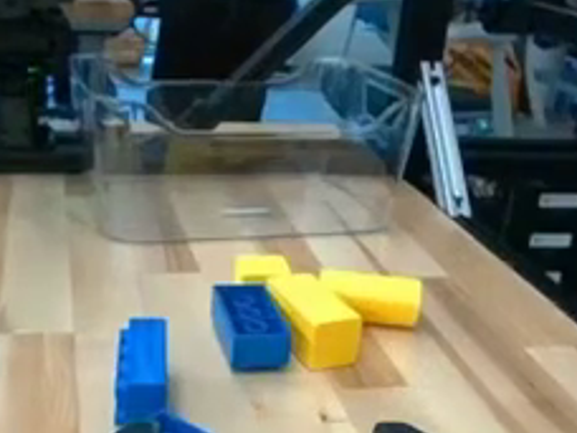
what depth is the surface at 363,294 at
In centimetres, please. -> It's roughly 40.3 cm from the lens.
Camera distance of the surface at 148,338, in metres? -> The surface at 148,338 sits about 0.331 m away.
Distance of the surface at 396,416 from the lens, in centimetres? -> Approximately 34.0 cm.
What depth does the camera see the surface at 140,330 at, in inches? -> 13.3 in.
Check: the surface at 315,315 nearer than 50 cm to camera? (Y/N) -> Y
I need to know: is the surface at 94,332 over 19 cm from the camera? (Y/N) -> Y
